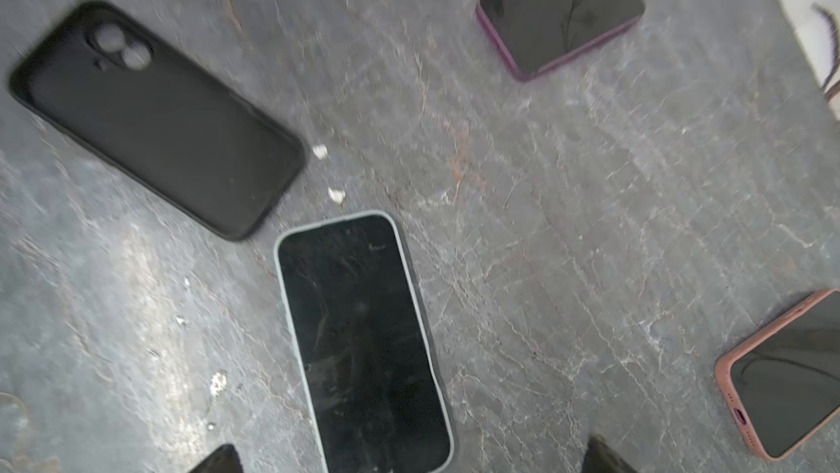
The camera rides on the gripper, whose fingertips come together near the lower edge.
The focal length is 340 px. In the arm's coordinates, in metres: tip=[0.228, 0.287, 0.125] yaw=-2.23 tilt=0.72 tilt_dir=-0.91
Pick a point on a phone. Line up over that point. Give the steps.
Phone: pixel (378, 408)
Going straight down, the gripper lands at: (365, 406)
Offset right in the image ≈ 0.007 m
Offset up in the image ≈ -0.001 m
Image right, in the arm's axes = (cos(yaw), sin(yaw)) = (cos(-2.23), sin(-2.23)) = (-0.612, -0.790)
Image up, in the arm's axes = (-sin(yaw), cos(yaw)) = (0.790, -0.612)
Move = offset right × image right + offset up × image up = 0.007 × (-0.612, -0.790) + (-0.001) × (0.790, -0.612) = (-0.005, -0.005) m
Goal = tip + move = (0.228, 0.287) + (-0.005, -0.005) = (0.223, 0.282) m
Distance to move = √((-0.005)² + (-0.005)²) = 0.007 m
Already lined up (within 0.02 m)? 0.007 < 0.02, so yes
